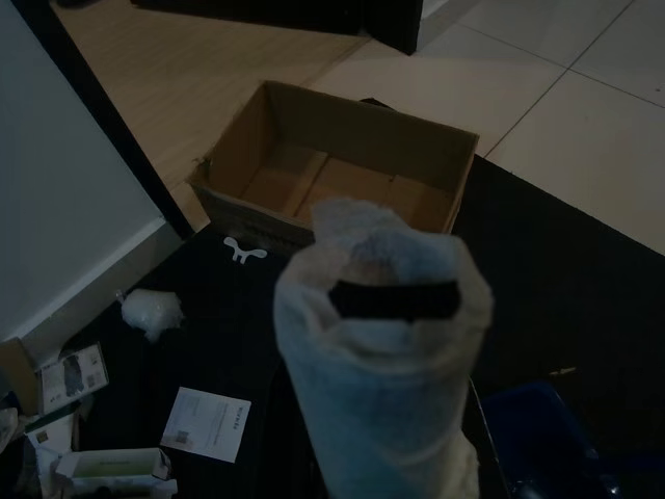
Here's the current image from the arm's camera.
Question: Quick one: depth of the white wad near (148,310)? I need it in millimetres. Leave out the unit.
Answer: 711

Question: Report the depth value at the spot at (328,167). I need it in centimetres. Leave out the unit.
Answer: 95

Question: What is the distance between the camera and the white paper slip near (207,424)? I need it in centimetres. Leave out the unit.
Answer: 67

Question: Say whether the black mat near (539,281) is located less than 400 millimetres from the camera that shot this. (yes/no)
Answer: no

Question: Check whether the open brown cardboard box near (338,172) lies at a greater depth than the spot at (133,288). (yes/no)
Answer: yes

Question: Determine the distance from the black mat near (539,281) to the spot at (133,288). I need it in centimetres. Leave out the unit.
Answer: 77

